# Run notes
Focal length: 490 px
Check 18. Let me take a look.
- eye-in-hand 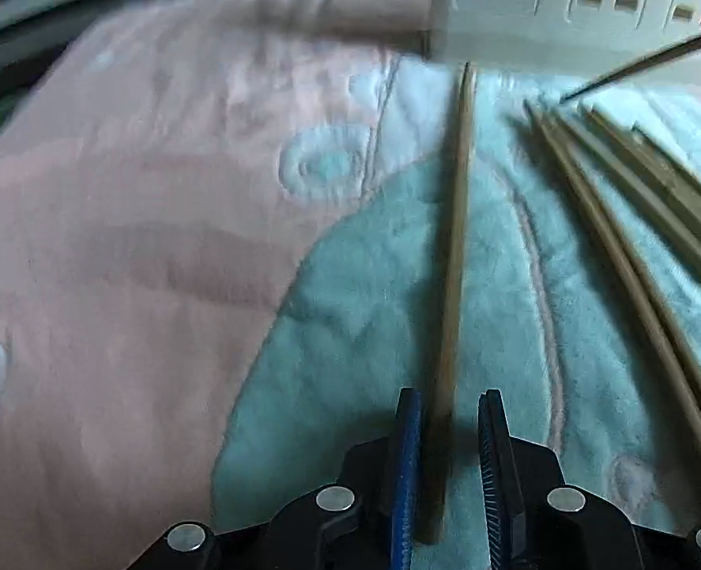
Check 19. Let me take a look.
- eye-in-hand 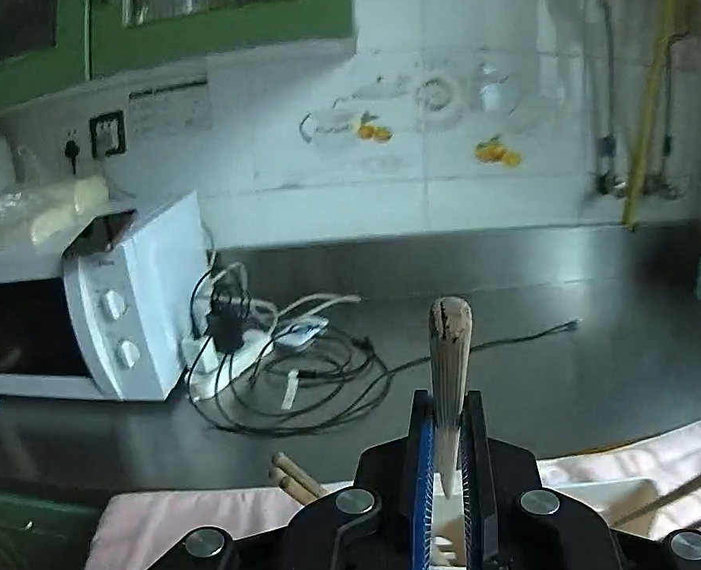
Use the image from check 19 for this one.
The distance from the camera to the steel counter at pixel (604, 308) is 84 centimeters.
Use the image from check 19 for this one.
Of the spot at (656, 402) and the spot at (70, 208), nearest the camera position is the spot at (656, 402).
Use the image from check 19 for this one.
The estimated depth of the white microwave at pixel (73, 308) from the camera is 60 centimeters.
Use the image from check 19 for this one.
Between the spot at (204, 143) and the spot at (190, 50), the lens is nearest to the spot at (190, 50).
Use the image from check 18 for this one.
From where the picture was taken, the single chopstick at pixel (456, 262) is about 16 centimeters away.
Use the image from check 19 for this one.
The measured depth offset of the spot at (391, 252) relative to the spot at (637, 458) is 50 centimeters.
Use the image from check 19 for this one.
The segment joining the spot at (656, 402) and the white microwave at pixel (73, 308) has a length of 81 centimeters.
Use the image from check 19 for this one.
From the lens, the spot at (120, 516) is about 46 centimeters away.
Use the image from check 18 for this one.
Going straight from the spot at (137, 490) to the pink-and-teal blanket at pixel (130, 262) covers 9 centimeters.
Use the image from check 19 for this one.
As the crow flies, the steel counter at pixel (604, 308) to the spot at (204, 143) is 83 centimeters.
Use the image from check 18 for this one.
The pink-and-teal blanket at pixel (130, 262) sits 17 centimeters from the camera.
